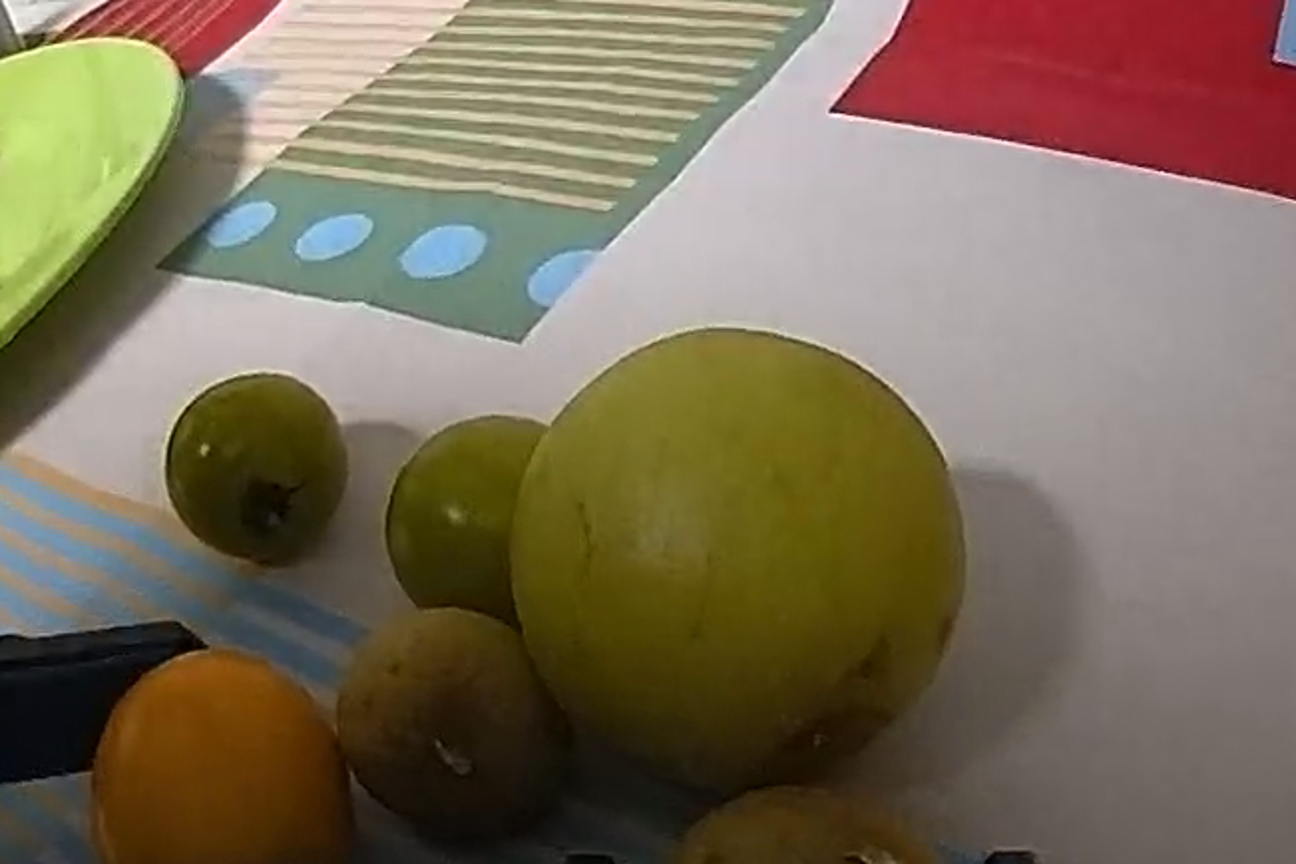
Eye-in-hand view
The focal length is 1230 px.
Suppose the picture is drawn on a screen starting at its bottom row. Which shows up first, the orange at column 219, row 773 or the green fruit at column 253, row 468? the orange
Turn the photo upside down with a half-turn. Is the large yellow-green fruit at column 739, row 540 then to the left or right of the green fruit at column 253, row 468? left
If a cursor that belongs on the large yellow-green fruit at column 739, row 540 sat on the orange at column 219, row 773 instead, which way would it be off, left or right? left
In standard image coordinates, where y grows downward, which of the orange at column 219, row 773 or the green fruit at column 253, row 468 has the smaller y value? the green fruit
